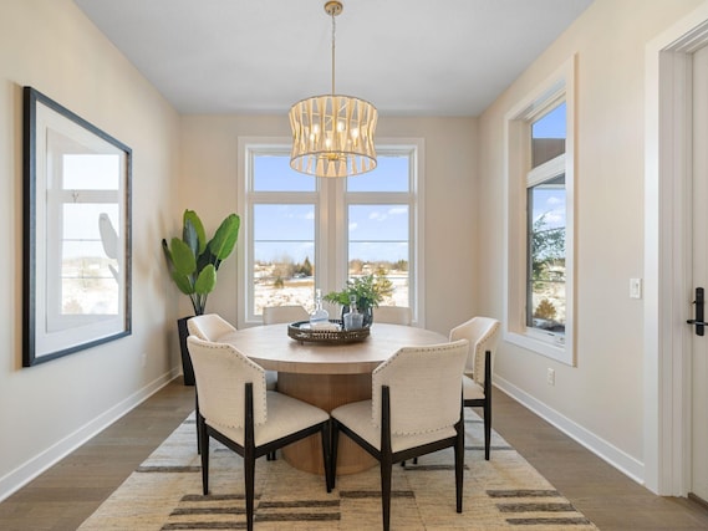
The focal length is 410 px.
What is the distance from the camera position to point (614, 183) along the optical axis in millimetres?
2504

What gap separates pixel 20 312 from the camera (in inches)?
82.1

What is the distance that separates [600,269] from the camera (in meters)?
2.62

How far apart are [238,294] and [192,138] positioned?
1.74 meters

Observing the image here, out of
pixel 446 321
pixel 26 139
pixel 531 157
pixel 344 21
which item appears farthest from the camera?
pixel 446 321

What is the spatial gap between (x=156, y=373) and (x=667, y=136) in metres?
4.09

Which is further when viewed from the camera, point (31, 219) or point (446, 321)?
point (446, 321)

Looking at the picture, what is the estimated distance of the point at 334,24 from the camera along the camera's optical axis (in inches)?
110

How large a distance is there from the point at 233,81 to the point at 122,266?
1.85 meters

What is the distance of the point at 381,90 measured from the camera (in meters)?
3.84

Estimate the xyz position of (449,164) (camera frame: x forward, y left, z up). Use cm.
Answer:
(454, -104, 110)

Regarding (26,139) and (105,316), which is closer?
(26,139)

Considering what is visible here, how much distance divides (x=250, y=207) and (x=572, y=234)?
3.13m

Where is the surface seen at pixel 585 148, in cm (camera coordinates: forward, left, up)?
(278, -152, 77)

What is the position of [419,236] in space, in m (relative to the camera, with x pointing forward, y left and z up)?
(4.50, -0.71, 0.31)

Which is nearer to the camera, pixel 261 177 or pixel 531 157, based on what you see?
pixel 531 157

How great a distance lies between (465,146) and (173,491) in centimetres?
410

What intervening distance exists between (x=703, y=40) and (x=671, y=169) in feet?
1.96

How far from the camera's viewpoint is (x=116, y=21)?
107 inches

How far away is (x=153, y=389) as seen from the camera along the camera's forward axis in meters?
3.65

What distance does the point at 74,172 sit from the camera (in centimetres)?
251

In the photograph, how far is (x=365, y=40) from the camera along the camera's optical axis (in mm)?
2998

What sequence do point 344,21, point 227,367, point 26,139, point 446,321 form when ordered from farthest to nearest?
point 446,321 > point 344,21 > point 26,139 > point 227,367
